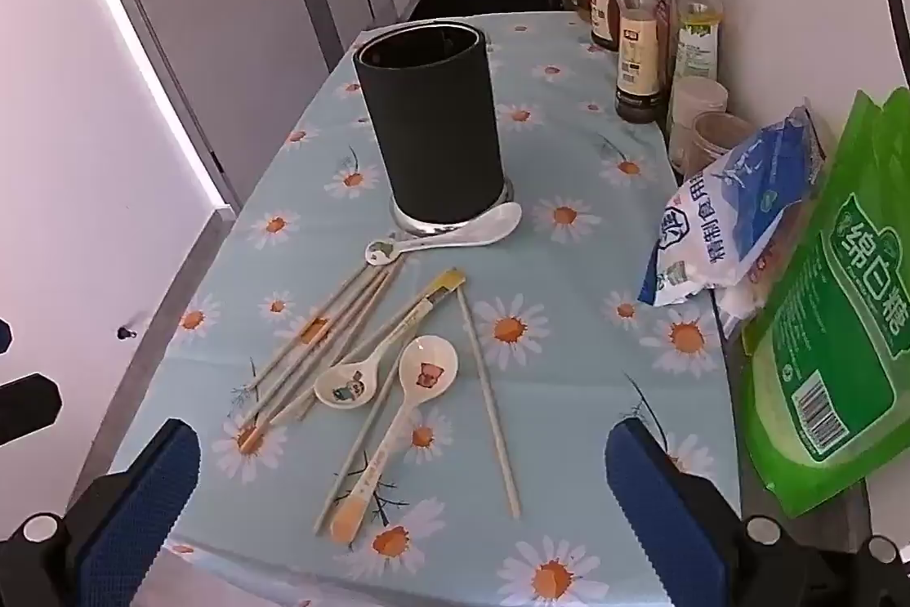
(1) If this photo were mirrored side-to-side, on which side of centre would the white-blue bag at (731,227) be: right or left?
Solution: Left
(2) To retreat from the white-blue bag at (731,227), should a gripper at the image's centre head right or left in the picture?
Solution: Left
